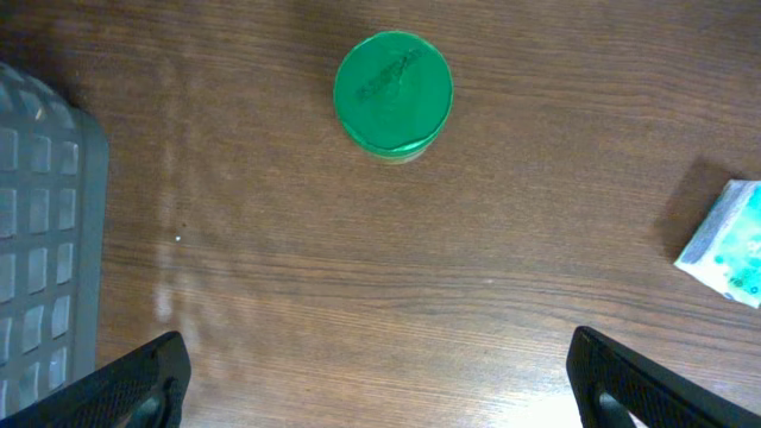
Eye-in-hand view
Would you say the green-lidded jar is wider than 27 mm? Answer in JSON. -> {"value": true}
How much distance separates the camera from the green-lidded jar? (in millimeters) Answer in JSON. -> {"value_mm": 211}
